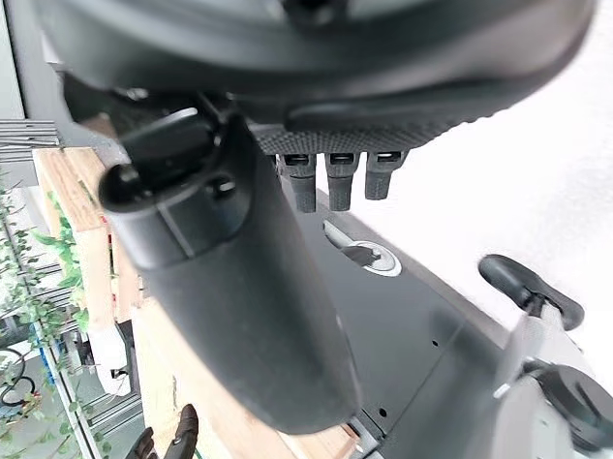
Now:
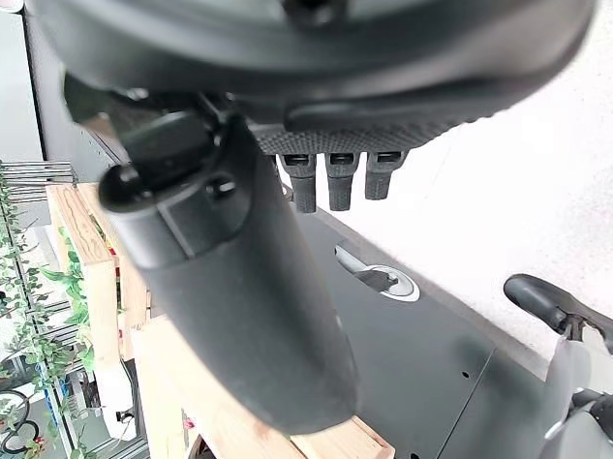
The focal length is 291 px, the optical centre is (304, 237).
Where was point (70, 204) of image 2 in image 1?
[58, 170]
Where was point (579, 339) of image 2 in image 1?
[538, 315]
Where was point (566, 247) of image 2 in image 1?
[538, 231]
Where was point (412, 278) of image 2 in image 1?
[394, 254]
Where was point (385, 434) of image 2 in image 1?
hidden
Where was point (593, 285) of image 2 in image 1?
[558, 267]
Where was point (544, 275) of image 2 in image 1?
[516, 256]
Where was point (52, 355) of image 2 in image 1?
[46, 316]
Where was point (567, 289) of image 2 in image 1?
[534, 269]
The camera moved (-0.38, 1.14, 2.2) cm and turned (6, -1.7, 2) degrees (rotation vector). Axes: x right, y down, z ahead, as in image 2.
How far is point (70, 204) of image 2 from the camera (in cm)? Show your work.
In image 1: (58, 170)
Lens distortion: small
Without the rotation = (58, 170) rotated by (-6, 1.7, -2) degrees = (75, 211)
Shift in y = 211 − 204 = 7 px, too small to triangulate
Depth by eye ≈ 75.8 cm
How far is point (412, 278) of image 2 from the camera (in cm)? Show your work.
In image 1: (394, 254)
Lens distortion: small
Without the rotation = (394, 254) rotated by (-6, 1.7, -2) degrees = (406, 282)
Shift in x = 406 − 412 = -6 px, too small to triangulate
Depth by eye ≈ 64.9 cm
